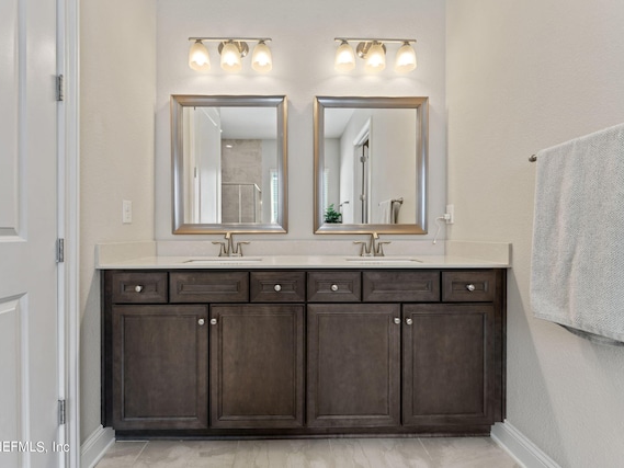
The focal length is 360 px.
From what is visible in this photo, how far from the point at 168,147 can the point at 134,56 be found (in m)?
0.51

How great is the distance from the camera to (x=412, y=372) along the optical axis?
1.67 metres

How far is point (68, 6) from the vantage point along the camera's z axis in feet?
4.35

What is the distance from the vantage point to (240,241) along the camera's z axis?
2.19m

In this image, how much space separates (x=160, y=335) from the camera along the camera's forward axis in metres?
1.61

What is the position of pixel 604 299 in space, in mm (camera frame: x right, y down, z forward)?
(854, 192, 1090)

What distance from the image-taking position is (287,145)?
7.29ft

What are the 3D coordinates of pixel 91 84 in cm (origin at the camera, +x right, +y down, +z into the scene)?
(-94, -63, 151)

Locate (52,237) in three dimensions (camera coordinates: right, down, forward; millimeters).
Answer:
(-944, 12, 1281)

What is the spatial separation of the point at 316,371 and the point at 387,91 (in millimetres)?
1684

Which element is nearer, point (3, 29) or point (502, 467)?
point (3, 29)

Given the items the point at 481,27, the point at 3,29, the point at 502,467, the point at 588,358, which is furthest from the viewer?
the point at 481,27

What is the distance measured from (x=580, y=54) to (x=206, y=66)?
5.95ft

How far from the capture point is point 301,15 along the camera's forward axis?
222 cm

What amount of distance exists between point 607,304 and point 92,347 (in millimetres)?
1884

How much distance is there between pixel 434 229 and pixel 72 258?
1.92 metres

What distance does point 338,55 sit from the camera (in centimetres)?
217

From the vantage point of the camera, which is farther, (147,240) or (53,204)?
(147,240)

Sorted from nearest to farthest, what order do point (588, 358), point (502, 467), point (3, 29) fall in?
point (3, 29) < point (588, 358) < point (502, 467)

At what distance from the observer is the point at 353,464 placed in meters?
1.56

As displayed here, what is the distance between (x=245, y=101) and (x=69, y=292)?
4.66ft

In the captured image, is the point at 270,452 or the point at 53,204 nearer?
the point at 53,204

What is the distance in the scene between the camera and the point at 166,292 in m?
1.61
